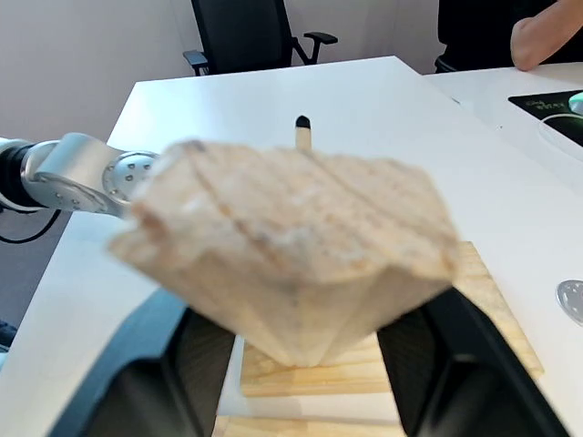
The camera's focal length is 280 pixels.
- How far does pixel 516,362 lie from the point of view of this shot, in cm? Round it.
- 6 cm
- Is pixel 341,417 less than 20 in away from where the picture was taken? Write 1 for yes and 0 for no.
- 1
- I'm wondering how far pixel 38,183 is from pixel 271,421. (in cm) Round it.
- 27 cm
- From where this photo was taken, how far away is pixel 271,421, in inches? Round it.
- 8 in
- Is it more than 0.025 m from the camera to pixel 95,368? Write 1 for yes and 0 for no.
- 1
